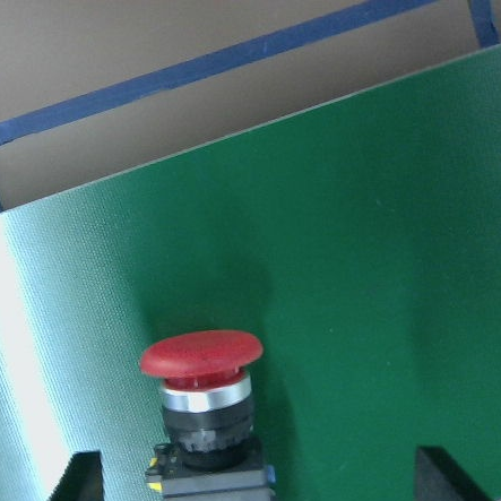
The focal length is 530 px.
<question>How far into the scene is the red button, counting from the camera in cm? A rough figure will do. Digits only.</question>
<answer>16</answer>
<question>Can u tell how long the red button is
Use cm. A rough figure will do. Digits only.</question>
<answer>4</answer>
